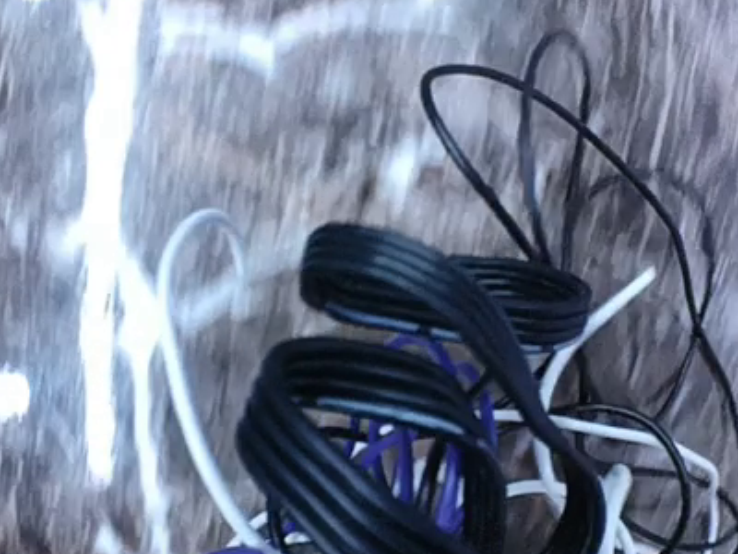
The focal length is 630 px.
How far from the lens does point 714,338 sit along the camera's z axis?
0.144 metres

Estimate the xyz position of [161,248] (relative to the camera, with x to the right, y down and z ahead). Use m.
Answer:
(-0.047, -0.007, 0.137)

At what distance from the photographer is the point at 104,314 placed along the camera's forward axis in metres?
0.137

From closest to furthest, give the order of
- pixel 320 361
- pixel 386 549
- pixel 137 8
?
pixel 386 549 → pixel 320 361 → pixel 137 8

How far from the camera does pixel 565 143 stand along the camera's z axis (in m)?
0.142

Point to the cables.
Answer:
(423,482)

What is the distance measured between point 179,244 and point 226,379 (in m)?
0.032

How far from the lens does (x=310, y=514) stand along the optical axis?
0.062 m

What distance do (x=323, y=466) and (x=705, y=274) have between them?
0.400 feet

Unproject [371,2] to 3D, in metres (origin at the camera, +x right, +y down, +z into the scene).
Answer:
(0.001, -0.064, 0.139)

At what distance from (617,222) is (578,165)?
1.6 cm

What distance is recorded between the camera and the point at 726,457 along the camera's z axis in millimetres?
145

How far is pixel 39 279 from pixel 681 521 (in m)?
0.168

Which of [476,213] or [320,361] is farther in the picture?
[476,213]

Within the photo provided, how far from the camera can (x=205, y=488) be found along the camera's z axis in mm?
138

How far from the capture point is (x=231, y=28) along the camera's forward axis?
0.450 ft

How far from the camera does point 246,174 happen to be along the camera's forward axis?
0.138 m
